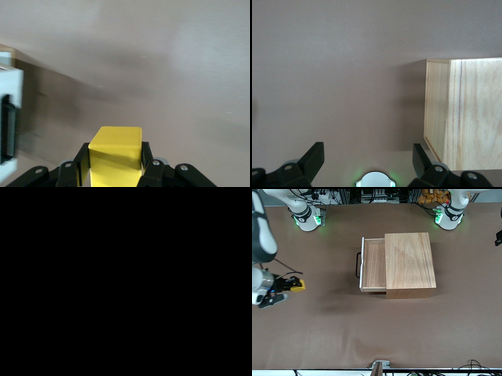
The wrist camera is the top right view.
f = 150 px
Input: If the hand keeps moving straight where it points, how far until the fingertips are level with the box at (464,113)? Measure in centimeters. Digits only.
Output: 26.1
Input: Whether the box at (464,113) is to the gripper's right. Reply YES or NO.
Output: YES
